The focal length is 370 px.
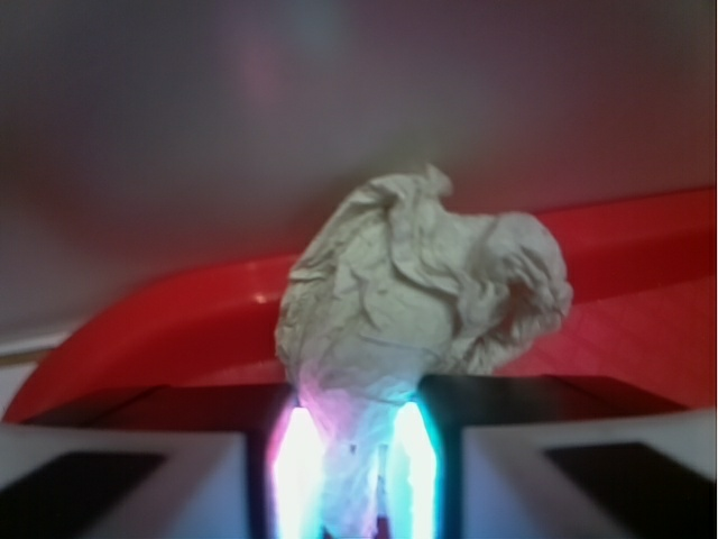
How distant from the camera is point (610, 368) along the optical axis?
0.09 metres

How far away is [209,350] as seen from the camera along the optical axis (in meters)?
0.09

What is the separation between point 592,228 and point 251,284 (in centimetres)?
8.2

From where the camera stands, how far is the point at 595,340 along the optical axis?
0.292 ft

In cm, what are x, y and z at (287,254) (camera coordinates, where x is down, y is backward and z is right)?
(-0.5, -8.8, -1.3)

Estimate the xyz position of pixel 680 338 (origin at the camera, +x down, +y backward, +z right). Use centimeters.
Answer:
(1.6, -8.7, 8.7)

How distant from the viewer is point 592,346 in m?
0.09

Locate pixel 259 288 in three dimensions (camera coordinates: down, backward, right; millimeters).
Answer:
(3, -85, -19)

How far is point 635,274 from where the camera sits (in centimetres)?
8.9

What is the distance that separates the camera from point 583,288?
0.295 feet

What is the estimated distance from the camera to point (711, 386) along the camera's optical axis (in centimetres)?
8.3

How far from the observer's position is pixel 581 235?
0.280 ft

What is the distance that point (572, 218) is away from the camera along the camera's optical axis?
0.287 ft
